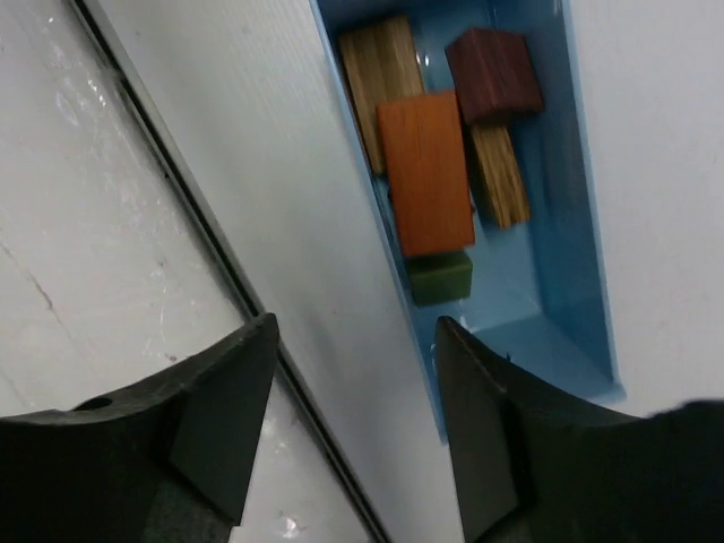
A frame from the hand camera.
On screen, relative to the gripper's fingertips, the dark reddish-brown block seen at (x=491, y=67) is higher.
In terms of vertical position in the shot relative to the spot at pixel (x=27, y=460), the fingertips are further up.
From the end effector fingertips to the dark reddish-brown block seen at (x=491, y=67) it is 4.0 in.
